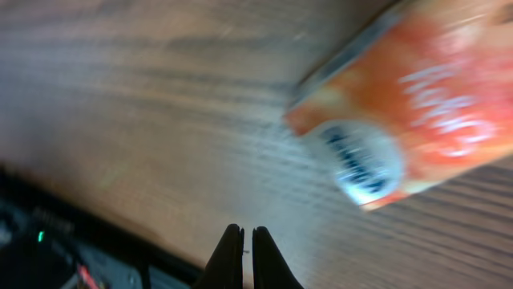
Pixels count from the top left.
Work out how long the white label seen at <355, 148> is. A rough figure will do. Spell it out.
Three centimetres
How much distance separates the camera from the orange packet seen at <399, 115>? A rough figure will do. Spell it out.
Eight centimetres
